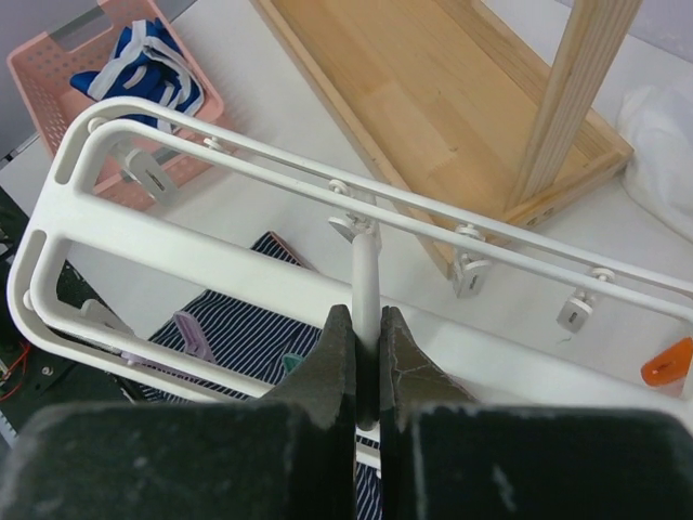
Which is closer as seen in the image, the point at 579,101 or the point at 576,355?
the point at 579,101

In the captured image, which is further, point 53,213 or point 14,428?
point 14,428

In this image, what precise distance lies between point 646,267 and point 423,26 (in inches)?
17.05

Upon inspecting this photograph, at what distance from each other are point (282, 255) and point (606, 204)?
0.376 metres

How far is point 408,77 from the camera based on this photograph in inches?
24.56

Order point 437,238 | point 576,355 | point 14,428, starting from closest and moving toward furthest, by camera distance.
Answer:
1. point 437,238
2. point 576,355
3. point 14,428

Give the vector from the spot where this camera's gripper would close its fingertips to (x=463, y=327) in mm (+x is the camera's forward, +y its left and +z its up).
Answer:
(75, -50, -15)

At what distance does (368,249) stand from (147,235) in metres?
0.150

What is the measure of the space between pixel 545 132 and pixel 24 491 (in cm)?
40.4

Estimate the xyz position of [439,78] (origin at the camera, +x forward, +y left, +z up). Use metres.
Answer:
(0.614, -0.124, 0.240)

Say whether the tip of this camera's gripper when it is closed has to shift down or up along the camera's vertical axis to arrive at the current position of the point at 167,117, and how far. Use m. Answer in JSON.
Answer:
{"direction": "up", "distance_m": 0.091}

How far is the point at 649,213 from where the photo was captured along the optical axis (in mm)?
501

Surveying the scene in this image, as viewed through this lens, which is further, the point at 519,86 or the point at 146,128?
the point at 519,86

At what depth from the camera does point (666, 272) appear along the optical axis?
47.4 centimetres

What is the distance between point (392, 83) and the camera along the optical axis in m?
0.625

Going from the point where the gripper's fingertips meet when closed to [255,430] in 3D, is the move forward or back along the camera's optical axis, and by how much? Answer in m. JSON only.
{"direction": "back", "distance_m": 0.116}

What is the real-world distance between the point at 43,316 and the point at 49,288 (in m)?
0.015

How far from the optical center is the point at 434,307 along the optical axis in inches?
20.05

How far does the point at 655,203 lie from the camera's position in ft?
1.599

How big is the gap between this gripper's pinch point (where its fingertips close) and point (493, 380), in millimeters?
102

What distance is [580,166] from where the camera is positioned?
52.8 cm

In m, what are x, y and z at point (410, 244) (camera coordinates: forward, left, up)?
(0.542, -0.076, 0.018)

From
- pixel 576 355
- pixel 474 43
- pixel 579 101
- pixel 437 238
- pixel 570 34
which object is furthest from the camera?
pixel 474 43

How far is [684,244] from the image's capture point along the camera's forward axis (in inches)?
18.93

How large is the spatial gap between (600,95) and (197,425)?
663 mm

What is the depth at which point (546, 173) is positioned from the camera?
44.5 centimetres

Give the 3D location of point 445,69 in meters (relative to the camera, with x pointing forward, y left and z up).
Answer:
(0.618, -0.133, 0.254)
